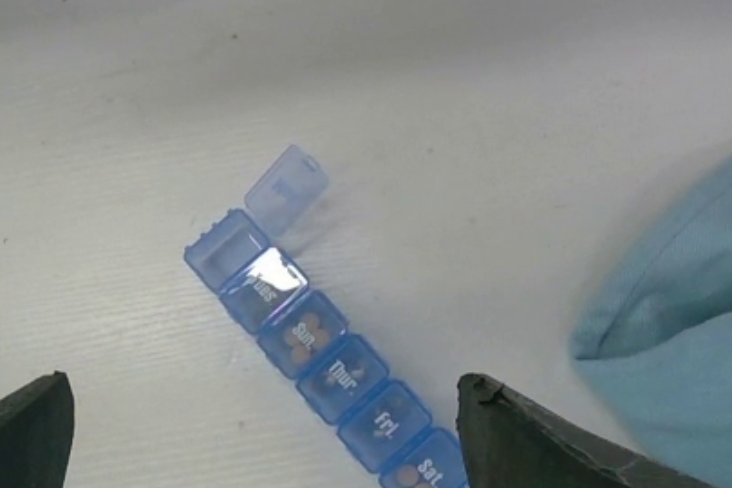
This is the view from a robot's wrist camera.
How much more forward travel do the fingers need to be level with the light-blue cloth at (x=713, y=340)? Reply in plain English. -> Counting only the direction the gripper points, the light-blue cloth at (x=713, y=340) is ahead of the jaw tips by 92 millimetres.
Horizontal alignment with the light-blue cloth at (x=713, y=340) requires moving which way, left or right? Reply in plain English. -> With the gripper as reference, the light-blue cloth at (x=713, y=340) sits to the right.
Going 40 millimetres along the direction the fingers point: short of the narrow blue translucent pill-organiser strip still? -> Yes
